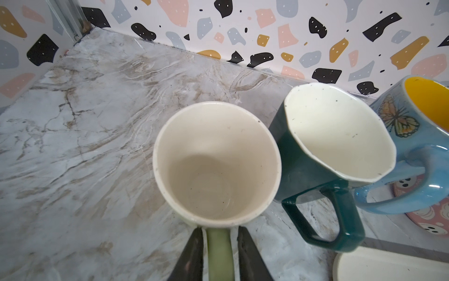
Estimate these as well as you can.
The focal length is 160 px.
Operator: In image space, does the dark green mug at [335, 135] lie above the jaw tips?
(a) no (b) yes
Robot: (b) yes
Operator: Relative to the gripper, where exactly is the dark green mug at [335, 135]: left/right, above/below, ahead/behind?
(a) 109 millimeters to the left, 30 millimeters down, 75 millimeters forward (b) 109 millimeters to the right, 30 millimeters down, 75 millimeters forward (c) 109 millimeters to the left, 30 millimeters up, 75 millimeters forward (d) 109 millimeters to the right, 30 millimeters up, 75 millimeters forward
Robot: (d) 109 millimeters to the right, 30 millimeters up, 75 millimeters forward
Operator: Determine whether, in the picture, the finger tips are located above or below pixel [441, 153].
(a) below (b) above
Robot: (a) below
